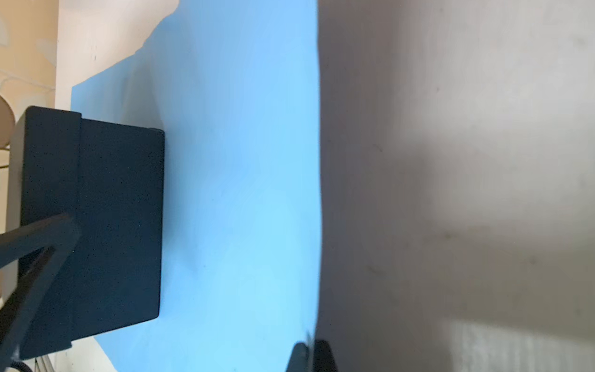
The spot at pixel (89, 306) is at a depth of 19 centimeters.
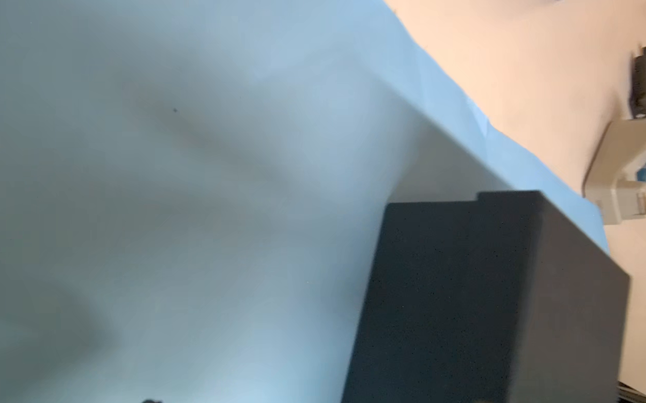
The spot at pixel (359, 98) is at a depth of 17 centimeters.
